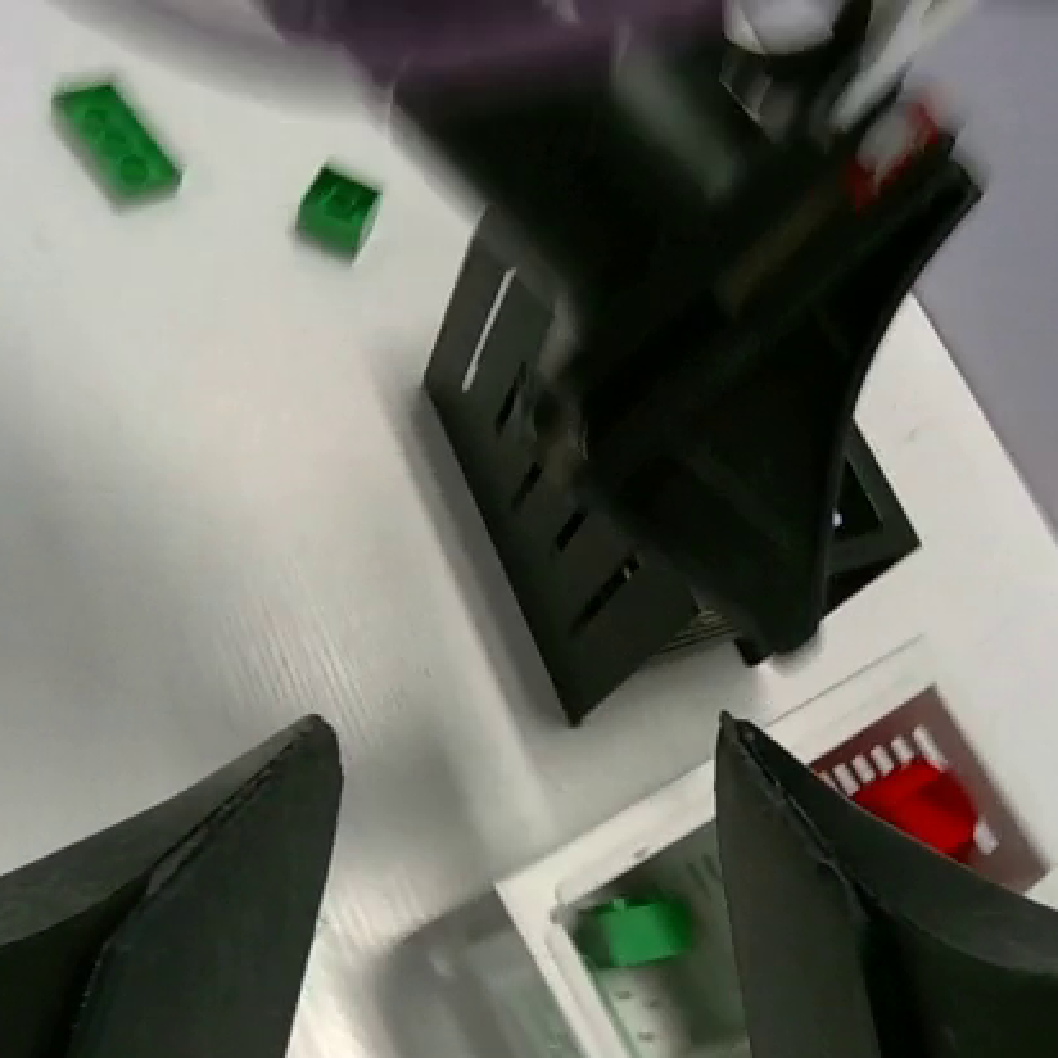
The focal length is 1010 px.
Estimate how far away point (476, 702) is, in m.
0.44
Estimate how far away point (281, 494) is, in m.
0.44
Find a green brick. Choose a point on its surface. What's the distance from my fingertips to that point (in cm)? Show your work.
Where the fingertips would meet: at (525, 743), depth ≈ 14.9 cm
Green brick: at (101, 127), depth ≈ 47.7 cm
Forward = object depth − fingertip depth = 47.7 − 14.9 = 32.8 cm
Right of the fingertips ≈ -21.8 cm
Down from the fingertips ≈ -25.8 cm
Distance = √(forward² + right² + down²) = √(32.8² + (-21.8)² + (-25.8)²) = 47.1 cm
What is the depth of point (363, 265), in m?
0.51
